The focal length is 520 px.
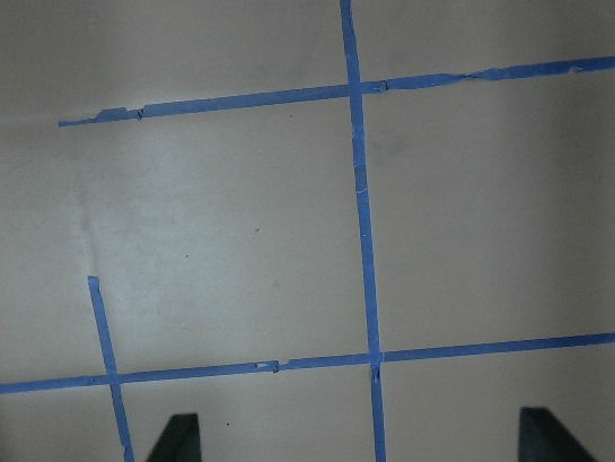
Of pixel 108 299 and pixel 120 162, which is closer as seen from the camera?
pixel 120 162

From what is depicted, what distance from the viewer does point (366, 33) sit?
1.376ft

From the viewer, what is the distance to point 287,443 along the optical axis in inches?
20.01

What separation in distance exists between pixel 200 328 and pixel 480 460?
0.298 meters

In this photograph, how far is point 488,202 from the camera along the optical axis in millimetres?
447

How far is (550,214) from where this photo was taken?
0.447 meters

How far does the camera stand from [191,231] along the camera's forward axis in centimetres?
46.2

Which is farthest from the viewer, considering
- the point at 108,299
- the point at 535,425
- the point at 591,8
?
the point at 108,299

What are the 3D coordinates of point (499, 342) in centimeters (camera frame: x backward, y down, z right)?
(-47.6, 10.2, 17.5)

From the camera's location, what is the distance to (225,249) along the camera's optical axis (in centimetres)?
46.5

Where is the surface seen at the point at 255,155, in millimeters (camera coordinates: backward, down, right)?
(-445, -64, -44)

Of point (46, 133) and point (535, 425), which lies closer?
point (535, 425)

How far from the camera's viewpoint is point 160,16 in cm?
42.2

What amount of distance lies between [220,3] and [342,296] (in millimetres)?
265

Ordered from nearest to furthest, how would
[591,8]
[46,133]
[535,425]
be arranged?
[535,425] → [591,8] → [46,133]

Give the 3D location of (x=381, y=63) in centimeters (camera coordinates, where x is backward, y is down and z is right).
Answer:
(-42.4, -13.5, 6.0)

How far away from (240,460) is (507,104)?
16.11 inches

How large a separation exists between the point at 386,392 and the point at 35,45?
1.402ft

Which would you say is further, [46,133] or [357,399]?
[357,399]

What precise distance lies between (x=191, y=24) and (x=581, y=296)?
0.407m

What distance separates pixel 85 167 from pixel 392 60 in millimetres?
273

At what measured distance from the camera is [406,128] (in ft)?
1.428

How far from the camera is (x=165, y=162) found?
0.449 metres
